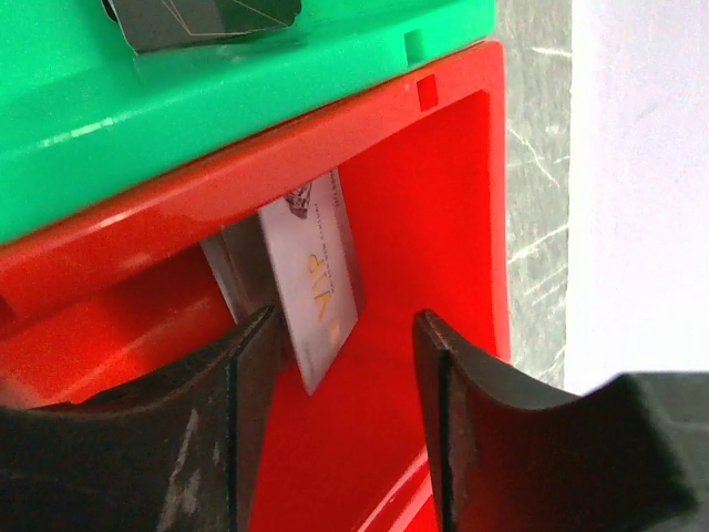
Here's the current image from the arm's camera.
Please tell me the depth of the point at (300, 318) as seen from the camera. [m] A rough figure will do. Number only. 0.17
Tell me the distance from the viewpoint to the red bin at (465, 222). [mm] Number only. 146
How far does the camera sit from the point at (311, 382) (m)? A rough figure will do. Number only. 0.18
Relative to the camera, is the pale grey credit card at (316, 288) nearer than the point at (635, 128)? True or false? true
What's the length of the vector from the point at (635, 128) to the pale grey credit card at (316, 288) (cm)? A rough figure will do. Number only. 31
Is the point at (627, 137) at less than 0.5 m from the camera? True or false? true
